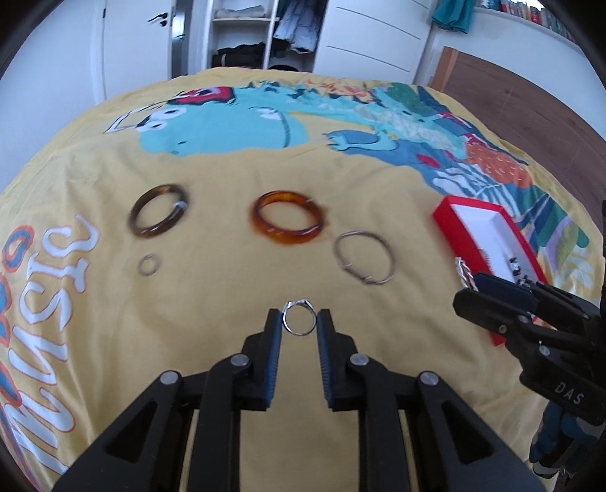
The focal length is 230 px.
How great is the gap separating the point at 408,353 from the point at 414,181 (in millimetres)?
279

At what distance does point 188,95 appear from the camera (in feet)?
1.602

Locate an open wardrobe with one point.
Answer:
[242,34]

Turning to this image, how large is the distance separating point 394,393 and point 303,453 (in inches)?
4.05

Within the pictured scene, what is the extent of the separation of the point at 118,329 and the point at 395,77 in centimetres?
182.0

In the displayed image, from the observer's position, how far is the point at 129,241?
194 mm

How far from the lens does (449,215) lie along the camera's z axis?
256 millimetres

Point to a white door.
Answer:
(139, 41)

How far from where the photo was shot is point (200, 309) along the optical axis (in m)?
0.167

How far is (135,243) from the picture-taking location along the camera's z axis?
0.194 m

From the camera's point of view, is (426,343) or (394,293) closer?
(426,343)

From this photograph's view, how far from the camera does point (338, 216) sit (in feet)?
0.850

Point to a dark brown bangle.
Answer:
(159, 213)

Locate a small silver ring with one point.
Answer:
(299, 318)

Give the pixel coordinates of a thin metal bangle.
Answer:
(365, 257)

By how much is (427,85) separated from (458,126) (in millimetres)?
882

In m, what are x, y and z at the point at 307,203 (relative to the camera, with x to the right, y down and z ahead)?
(0.008, -0.059, 0.258)

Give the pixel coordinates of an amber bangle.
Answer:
[287, 221]

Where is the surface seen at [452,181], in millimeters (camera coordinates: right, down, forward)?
(294, -143, 363)

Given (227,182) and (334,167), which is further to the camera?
(334,167)

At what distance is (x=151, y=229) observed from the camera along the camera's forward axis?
0.664ft

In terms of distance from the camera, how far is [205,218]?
0.222 meters

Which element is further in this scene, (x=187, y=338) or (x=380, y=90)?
(x=380, y=90)
